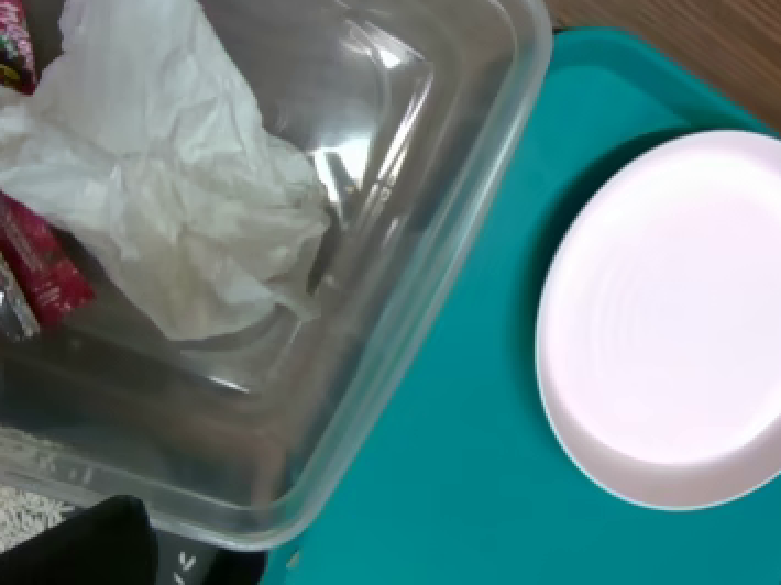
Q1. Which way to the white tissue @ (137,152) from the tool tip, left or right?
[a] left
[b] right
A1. [a]

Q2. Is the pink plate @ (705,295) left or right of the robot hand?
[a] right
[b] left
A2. [a]

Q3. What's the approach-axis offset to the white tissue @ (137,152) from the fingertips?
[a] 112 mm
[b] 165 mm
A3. [b]

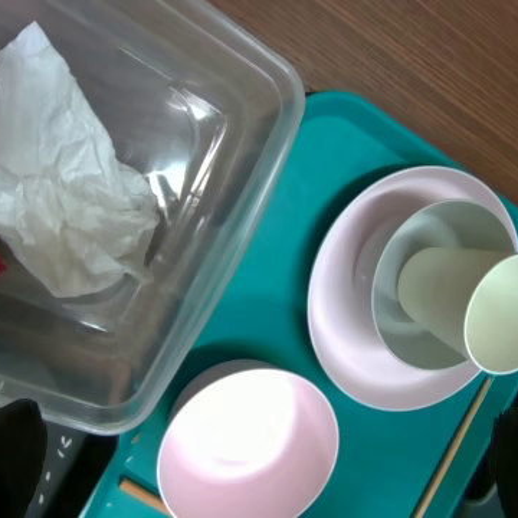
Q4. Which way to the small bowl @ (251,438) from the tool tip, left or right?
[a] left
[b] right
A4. [a]

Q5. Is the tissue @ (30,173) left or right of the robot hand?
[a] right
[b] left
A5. [b]

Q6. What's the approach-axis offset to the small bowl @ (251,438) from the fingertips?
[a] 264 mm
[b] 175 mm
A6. [b]

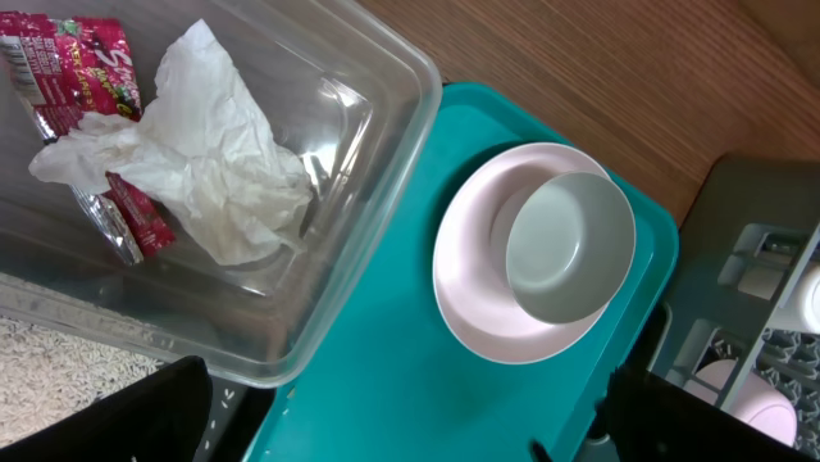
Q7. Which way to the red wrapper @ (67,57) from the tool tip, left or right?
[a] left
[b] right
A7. [a]

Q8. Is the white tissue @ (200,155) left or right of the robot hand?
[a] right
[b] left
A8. [b]

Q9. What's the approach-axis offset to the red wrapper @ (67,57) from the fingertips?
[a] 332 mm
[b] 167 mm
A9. [b]

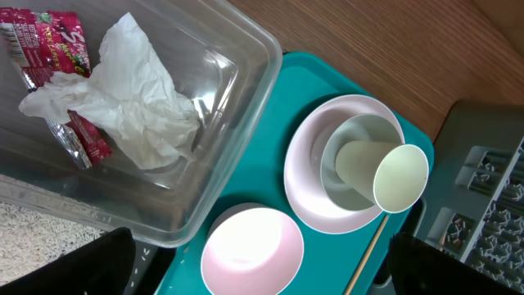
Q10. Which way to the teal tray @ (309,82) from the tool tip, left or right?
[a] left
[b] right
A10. [b]

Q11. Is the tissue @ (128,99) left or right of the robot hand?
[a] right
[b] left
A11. [b]

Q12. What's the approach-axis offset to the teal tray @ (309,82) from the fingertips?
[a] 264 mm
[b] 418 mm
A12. [a]

